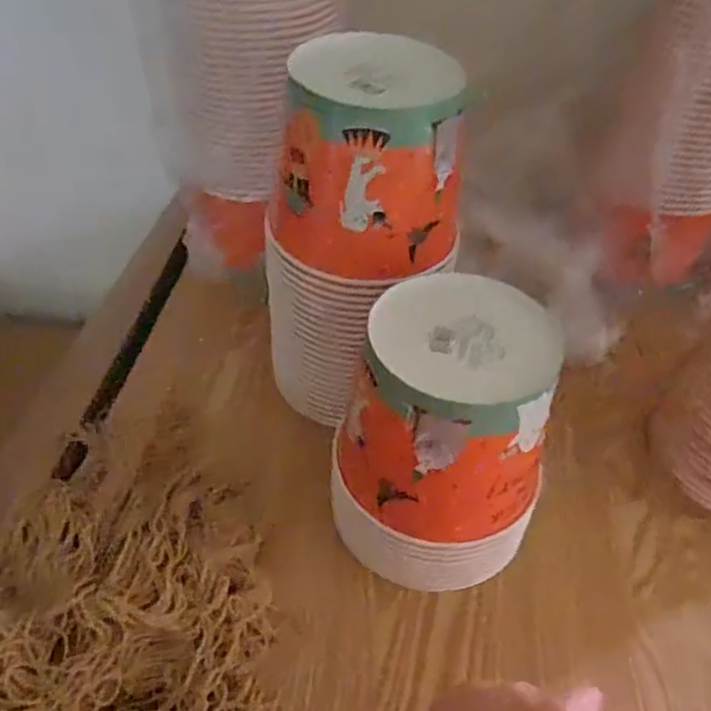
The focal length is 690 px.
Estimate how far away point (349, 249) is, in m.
0.499
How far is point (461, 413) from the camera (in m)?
0.445
